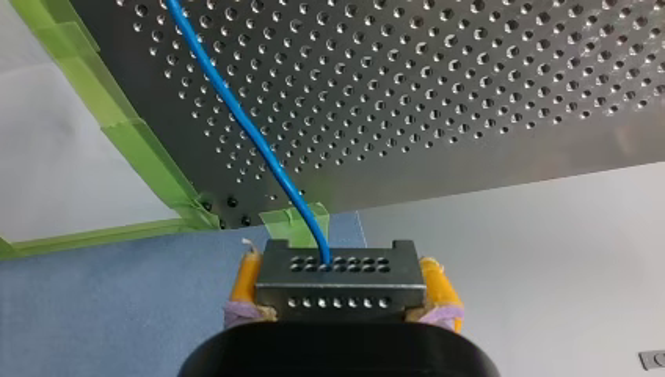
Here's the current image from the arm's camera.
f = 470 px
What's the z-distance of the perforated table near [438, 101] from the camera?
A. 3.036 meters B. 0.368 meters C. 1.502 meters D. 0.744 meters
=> B
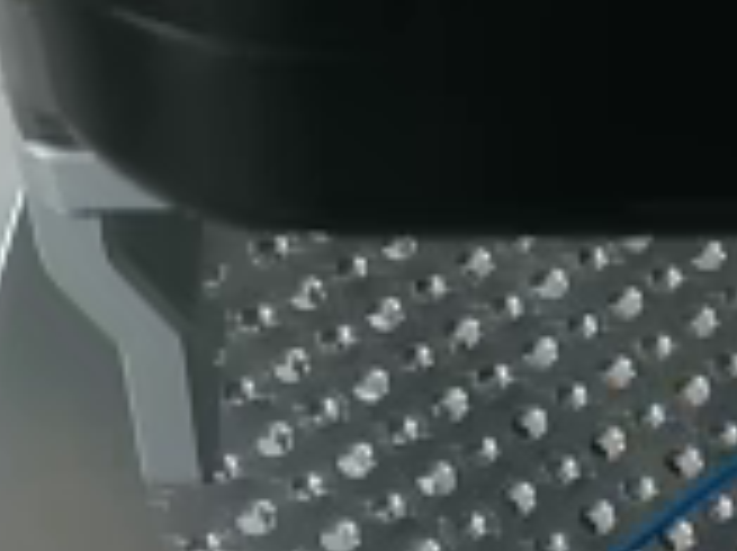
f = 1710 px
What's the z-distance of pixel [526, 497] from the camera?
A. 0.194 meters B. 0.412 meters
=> B
